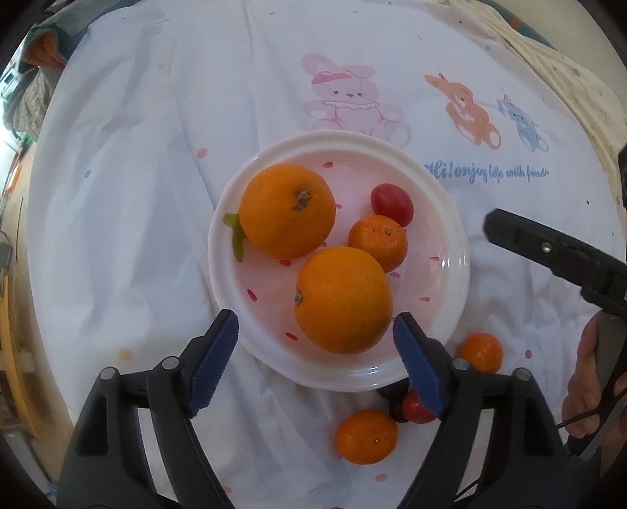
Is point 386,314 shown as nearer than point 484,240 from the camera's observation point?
Yes

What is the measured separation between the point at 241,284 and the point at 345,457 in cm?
14.5

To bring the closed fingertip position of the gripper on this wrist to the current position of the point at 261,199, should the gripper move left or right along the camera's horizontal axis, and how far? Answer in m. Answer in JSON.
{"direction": "left", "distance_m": 0.031}

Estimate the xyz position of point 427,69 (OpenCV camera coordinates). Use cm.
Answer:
(16.8, -27.2, 25.6)

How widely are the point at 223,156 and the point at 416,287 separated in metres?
0.195

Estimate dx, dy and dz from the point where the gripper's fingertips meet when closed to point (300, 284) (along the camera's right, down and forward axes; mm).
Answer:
(-8, -16, 2)

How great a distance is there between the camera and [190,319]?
14.0 cm

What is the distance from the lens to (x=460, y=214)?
0.662 feet

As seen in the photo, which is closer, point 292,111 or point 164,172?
point 164,172

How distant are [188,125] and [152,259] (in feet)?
0.429

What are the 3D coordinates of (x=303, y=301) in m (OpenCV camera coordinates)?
(-0.006, 0.027, 0.128)

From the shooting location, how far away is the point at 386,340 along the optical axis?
0.542ft

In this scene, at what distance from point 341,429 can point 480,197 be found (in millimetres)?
252

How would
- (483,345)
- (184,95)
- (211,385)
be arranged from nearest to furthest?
(211,385), (483,345), (184,95)

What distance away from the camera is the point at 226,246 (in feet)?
0.497

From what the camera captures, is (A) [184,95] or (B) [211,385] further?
(A) [184,95]

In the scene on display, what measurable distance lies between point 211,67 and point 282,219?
233 mm

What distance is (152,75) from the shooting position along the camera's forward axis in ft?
0.613

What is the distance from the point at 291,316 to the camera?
0.528 ft

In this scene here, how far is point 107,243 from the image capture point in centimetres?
13.7

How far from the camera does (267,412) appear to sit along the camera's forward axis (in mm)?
135

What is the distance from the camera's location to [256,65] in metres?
0.213

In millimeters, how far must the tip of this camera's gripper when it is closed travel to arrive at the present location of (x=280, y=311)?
38

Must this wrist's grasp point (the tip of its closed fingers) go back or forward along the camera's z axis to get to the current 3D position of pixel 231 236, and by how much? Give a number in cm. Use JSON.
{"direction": "forward", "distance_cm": 2.4}

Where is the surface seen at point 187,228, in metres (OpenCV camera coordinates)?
(-0.093, -0.016, 0.158)

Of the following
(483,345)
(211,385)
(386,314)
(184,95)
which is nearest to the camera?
(211,385)

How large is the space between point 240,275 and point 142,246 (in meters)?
0.078
